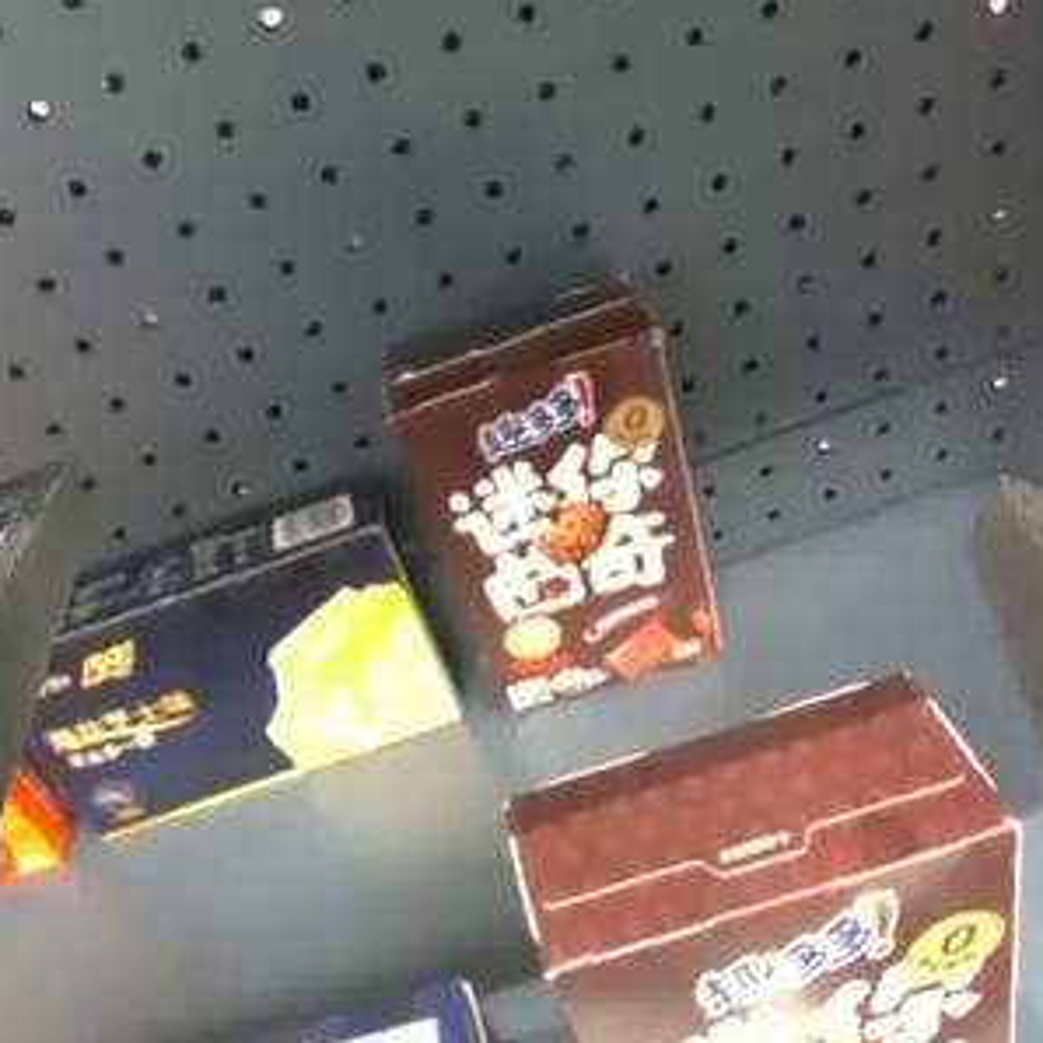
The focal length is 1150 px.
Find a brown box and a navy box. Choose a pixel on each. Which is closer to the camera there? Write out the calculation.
Brown box: pixel (768, 873), depth ≈ 21.1 cm
Navy box: pixel (246, 666), depth ≈ 43.4 cm
Comparison: 21.1 < 43.4
Closer: brown box
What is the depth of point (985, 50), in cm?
37.9
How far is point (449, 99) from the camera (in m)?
0.361
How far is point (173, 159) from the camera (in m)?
0.356
